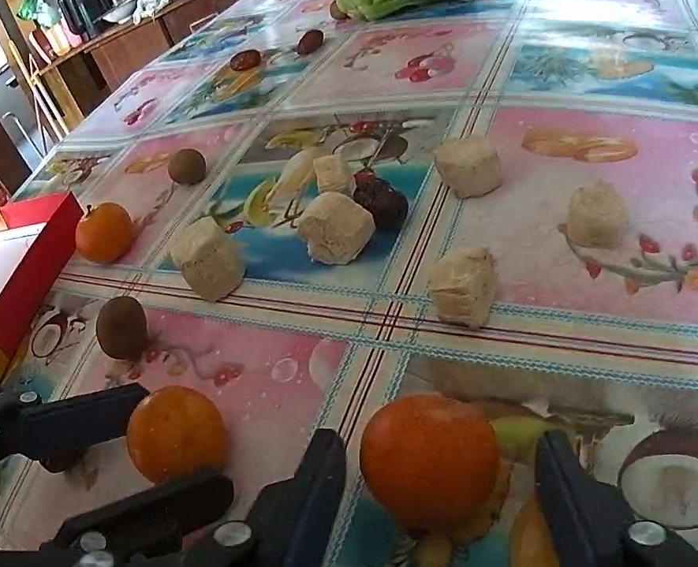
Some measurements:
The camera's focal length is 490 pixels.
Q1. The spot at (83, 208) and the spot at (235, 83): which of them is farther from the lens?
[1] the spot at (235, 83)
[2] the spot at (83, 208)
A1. 1

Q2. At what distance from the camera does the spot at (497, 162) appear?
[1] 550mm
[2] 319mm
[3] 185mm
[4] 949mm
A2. 3

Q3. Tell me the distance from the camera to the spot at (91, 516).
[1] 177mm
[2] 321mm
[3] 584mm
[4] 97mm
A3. 4

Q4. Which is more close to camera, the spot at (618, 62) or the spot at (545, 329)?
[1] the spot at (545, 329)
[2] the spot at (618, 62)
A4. 1

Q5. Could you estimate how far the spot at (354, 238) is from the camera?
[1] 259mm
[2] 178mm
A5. 2

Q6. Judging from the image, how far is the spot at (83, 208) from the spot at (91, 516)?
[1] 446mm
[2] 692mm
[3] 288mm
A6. 3

